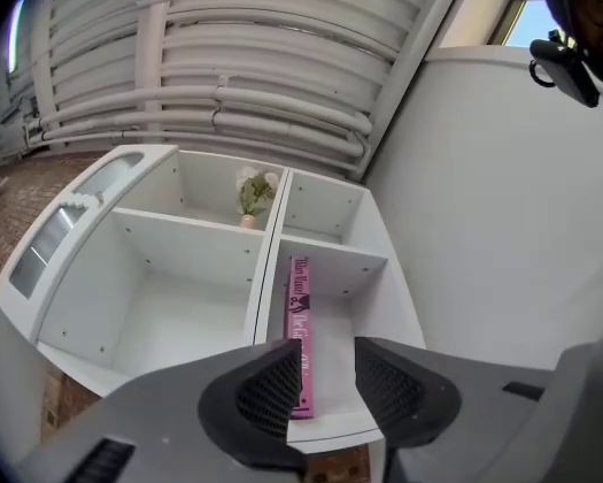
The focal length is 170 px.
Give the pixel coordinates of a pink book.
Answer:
[300,335]

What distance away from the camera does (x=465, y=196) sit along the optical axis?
478mm

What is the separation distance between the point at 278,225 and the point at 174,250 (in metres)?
0.286

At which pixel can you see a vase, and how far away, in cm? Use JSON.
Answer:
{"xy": [248, 221], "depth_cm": 50.7}

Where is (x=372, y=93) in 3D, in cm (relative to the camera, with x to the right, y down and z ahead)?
(51.2, -117.4, 105.4)

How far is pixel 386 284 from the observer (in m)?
0.377

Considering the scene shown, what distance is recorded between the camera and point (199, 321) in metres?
0.426

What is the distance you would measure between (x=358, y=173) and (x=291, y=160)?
1.632 ft

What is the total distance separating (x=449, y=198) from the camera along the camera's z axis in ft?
1.829

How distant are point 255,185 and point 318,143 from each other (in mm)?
730

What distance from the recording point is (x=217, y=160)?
1.834ft

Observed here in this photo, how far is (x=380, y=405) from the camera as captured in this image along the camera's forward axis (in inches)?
2.35

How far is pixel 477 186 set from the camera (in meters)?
0.428

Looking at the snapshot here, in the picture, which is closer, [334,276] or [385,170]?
[334,276]

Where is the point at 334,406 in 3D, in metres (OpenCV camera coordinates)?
(0.070, 0.424, 0.334)

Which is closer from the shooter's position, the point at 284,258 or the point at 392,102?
the point at 284,258

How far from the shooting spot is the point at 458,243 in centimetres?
48.9

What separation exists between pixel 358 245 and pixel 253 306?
0.430 meters

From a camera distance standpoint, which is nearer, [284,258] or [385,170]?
[284,258]
